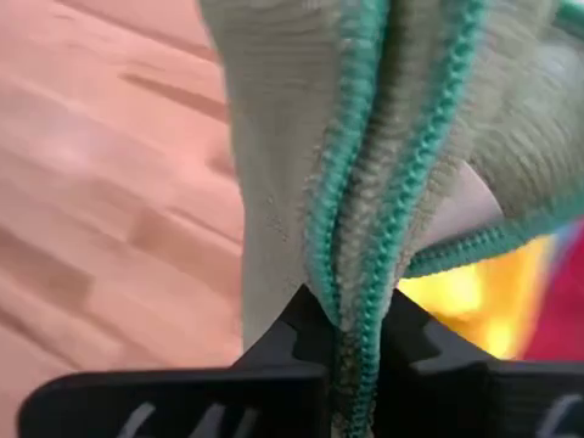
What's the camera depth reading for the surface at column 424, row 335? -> Looks like 67 mm.
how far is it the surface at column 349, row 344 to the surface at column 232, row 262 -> It's about 278 mm.
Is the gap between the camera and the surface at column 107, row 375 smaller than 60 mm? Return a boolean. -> True
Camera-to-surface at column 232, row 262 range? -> The depth is 343 mm.
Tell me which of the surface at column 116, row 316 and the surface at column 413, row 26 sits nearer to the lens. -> Looks like the surface at column 413, row 26.
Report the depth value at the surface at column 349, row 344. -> Approximately 73 mm.
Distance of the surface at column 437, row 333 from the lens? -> Its depth is about 67 mm.
